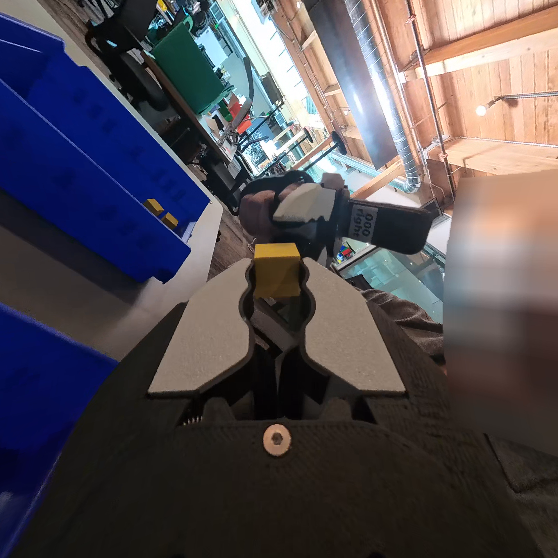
What distance is there between the spot at <91, 119> and the spot at <68, 91>?
(a) 11.7 centimetres (b) 5.5 centimetres (c) 3.8 centimetres (d) 8.0 centimetres
c
Looking at this photo, what's the depth of the spot at <362, 265>?
(a) 213.7 centimetres (b) 469.3 centimetres
b
Let me know the depth of the spot at <48, 48>.
(a) 50.6 centimetres (b) 82.8 centimetres (c) 18.9 centimetres (d) 30.9 centimetres
d
Give me the range from the camera to the spot at <68, 91>.
(a) 34.5 centimetres (b) 18.2 centimetres
a
how far away is the spot at <98, 307> from the camera in this shot
(a) 43.9 centimetres (b) 26.4 centimetres
b
